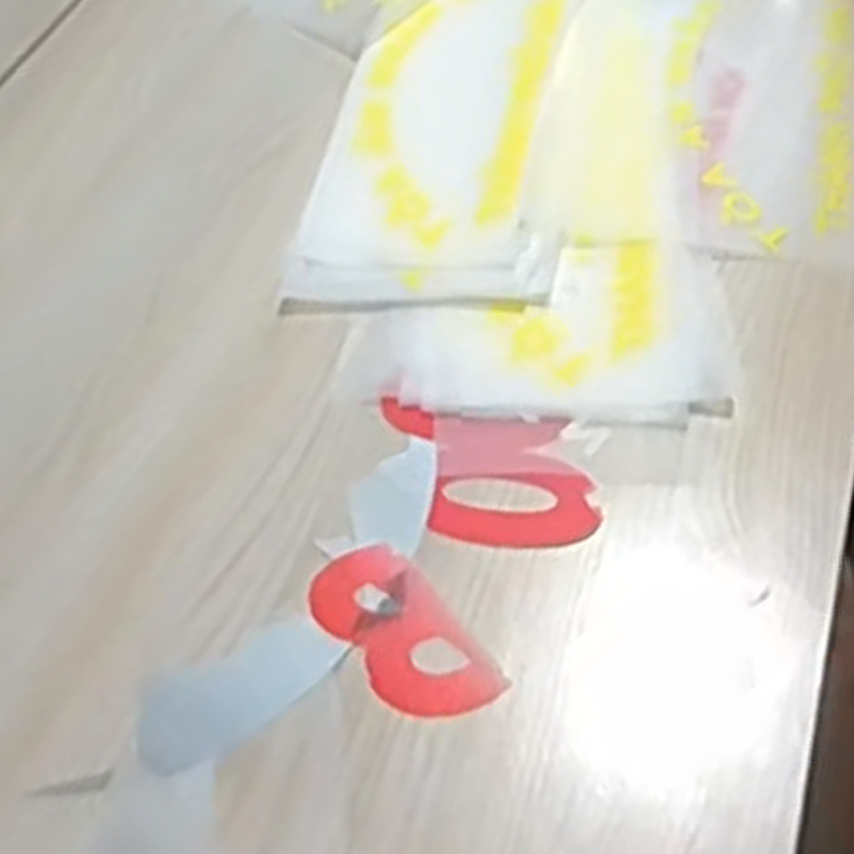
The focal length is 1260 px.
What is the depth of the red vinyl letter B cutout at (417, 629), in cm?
47.7
